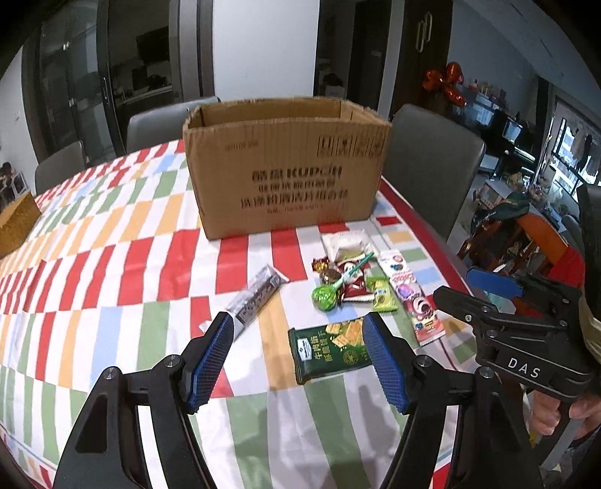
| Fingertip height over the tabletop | 8.8 centimeters |
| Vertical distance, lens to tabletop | 20.9 centimeters |
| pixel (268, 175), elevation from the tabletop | 8.8 centimeters |
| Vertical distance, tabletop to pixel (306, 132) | 13.5 centimeters |
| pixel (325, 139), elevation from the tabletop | 12.6 centimeters |
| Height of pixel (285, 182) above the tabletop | 7.6 centimeters |
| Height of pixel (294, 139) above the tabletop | 12.7 centimeters |
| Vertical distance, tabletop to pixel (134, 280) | 0.0 centimeters |
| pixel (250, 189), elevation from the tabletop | 7.2 centimeters |
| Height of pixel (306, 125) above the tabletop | 14.3 centimeters |
